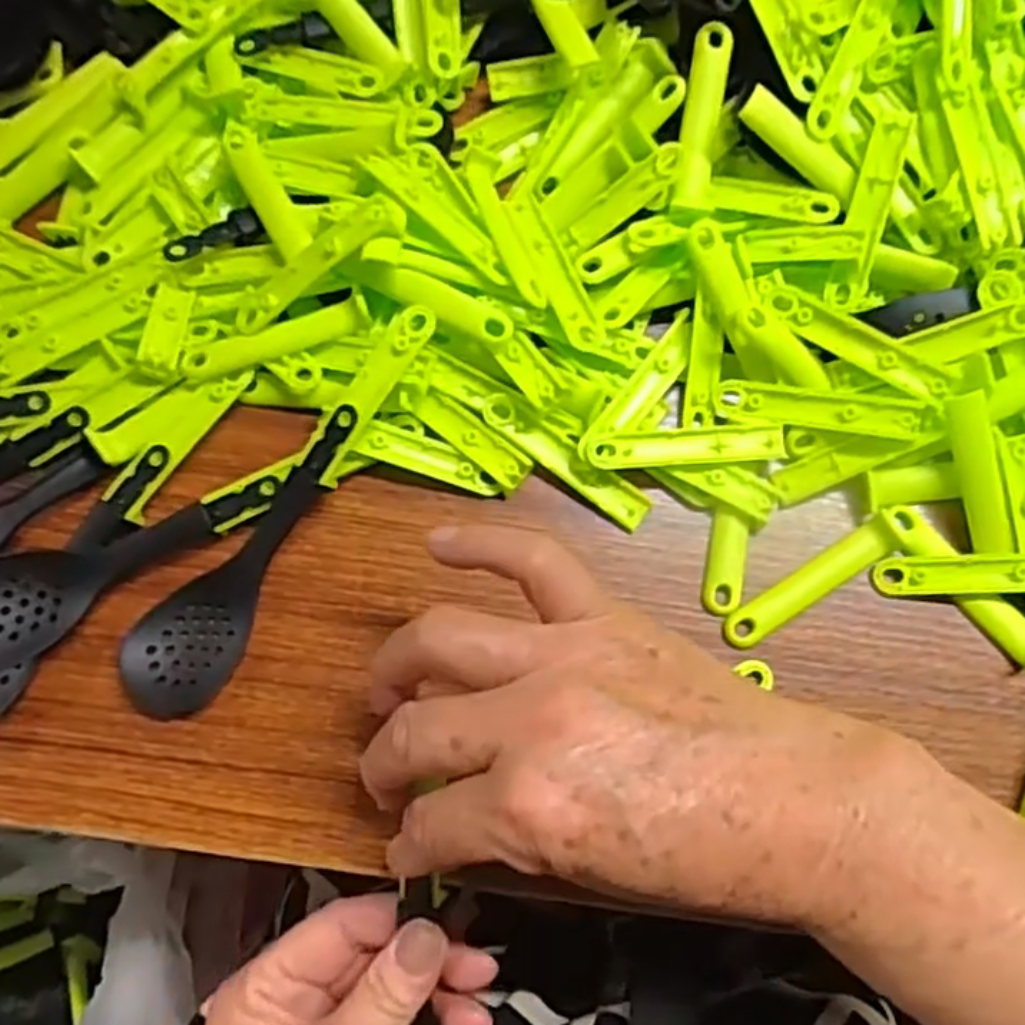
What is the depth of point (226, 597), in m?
0.33
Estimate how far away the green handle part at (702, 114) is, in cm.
35.9
